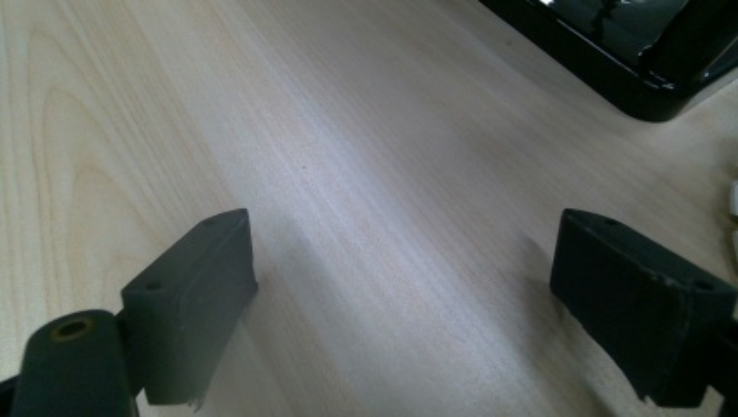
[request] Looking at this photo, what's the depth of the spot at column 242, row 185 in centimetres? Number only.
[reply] 11.8
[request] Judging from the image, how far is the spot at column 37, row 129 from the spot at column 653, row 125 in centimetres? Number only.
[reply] 21.1
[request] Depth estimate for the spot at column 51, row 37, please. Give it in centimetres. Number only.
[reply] 15.4
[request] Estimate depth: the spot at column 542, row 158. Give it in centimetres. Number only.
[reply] 12.1
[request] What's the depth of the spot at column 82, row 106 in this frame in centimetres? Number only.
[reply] 13.5
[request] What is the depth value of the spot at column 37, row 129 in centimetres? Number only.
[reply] 13.0
